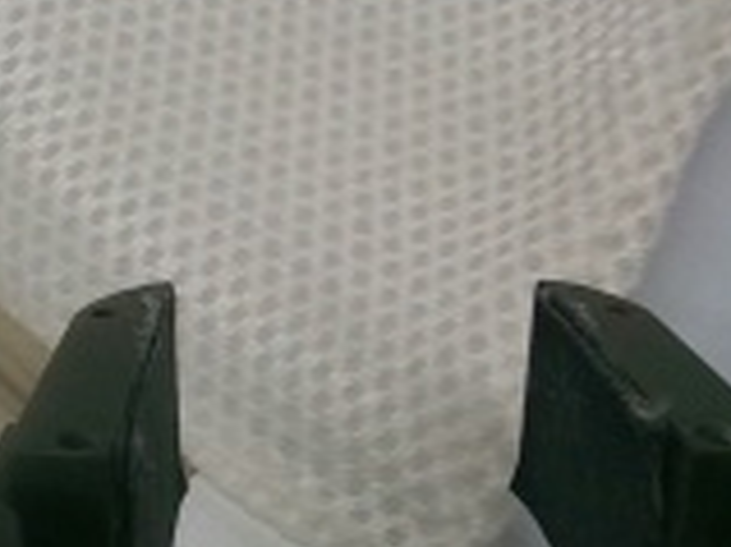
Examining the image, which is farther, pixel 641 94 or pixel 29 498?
pixel 641 94

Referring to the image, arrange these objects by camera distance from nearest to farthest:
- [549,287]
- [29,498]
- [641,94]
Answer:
[29,498] → [549,287] → [641,94]

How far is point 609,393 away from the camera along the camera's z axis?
8.1 centimetres

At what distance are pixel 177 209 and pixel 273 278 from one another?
0.021 meters

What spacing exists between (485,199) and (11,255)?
0.231ft

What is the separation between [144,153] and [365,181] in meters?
0.035

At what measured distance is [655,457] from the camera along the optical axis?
74 mm

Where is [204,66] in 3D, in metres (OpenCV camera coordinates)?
(-0.026, -0.033, 0.161)

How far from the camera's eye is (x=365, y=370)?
0.121m

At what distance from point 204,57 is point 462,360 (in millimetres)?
73

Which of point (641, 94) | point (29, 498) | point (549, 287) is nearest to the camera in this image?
point (29, 498)

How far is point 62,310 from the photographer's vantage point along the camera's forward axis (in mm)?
141

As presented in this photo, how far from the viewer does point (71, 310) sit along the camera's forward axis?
0.460ft

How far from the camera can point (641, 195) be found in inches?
4.98

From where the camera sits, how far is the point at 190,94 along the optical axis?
0.158 meters

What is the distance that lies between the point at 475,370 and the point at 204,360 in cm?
3.6

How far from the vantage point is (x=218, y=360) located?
0.425ft

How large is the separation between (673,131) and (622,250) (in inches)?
0.76

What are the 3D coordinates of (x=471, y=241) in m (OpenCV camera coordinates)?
(0.013, -0.004, 0.132)

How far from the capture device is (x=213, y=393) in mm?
127

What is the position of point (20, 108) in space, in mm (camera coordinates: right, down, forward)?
(-55, -26, 158)
